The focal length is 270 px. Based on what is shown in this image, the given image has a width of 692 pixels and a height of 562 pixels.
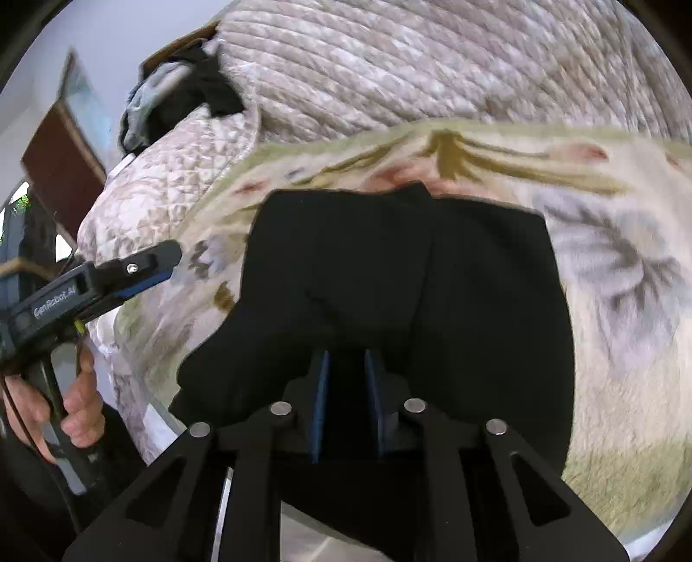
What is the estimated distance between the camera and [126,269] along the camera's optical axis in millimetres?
118

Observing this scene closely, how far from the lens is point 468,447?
6.1cm

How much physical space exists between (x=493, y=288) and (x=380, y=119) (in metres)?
0.419

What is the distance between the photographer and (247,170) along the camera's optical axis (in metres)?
0.440

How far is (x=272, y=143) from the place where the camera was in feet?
1.616

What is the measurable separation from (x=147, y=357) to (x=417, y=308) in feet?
0.847

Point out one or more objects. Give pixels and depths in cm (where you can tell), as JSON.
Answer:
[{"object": "floral fleece blanket", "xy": [626, 346]}, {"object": "brown door", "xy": [60, 159]}, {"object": "black pants", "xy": [389, 268], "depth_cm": 14.5}]

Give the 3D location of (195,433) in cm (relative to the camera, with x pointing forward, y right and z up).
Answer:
(6.2, -4.5, -4.3)

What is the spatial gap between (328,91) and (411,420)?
0.529 m

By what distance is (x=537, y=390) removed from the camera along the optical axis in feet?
0.297

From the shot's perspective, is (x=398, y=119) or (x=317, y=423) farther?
(x=398, y=119)

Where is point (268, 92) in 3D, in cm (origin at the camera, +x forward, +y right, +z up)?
(42.6, -15.7, 41.1)

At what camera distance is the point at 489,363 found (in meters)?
0.106

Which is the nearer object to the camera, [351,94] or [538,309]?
[538,309]

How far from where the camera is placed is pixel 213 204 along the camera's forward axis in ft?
1.241

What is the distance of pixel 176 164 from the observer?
1.231 feet

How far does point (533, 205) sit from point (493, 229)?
7.7 cm

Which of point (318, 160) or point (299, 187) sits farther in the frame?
point (318, 160)
